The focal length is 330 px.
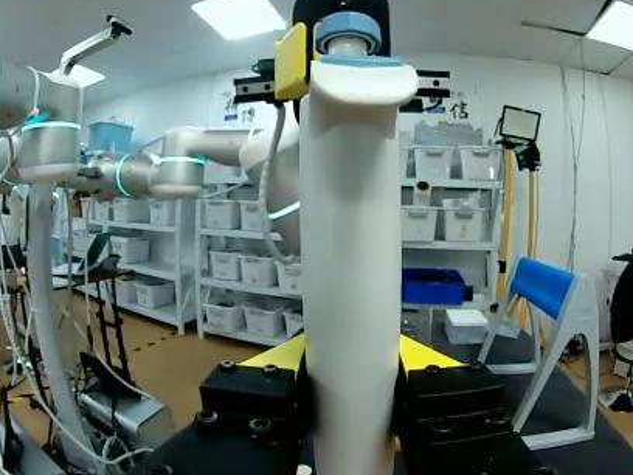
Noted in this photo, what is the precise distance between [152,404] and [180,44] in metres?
2.913

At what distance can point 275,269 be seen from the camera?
241.5 centimetres

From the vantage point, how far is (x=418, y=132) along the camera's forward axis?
2.559m

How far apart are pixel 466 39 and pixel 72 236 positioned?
4.864 m

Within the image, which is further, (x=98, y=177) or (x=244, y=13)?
(x=244, y=13)

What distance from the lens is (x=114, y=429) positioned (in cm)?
90.6

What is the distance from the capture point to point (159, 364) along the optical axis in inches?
82.56

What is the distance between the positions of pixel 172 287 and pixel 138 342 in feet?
2.809

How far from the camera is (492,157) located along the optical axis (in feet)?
6.270

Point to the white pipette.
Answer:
(352,244)

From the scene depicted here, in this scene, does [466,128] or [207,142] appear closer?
[207,142]

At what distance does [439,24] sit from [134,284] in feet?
12.166

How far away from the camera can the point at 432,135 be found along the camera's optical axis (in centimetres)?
252.0

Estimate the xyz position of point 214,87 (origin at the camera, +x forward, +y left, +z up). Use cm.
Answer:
(318.3, 114.4, 159.6)

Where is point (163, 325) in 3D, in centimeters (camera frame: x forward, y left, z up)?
(290.7, 152.0, -86.9)

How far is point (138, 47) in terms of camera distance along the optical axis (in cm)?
246.1

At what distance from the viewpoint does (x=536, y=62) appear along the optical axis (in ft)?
7.187

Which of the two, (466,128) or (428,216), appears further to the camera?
(466,128)
